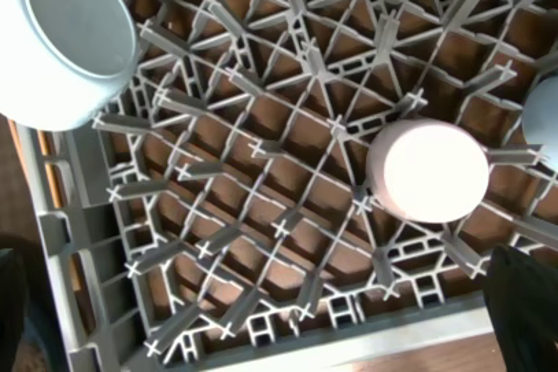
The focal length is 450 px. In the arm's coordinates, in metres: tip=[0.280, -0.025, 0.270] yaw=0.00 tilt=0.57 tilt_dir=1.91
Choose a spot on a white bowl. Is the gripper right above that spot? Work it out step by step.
White bowl: pixel (36, 21)
Going straight down, the gripper lands at: (330, 201)
Gap right in the picture ~ -0.147 m
Gap up in the picture ~ 0.104 m
Picture right, in the arm's axes = (cos(yaw), sin(yaw)) = (cos(0.00), sin(0.00)) = (1.000, 0.000)
Picture up, in the arm's axes = (-sin(yaw), cos(yaw)) = (0.000, 1.000)
Move = gap right * picture right + gap up * picture up = -0.147 * (1.000, 0.000) + 0.104 * (0.000, 1.000) = (-0.147, 0.104) m
New position = tip + move = (0.280, -0.025) + (-0.147, 0.104) = (0.133, 0.079) m
Distance to move = sqrt((-0.147)**2 + 0.104**2) = 0.180 m
Lined up (within 0.02 m)? 0.180 >= 0.02, so no
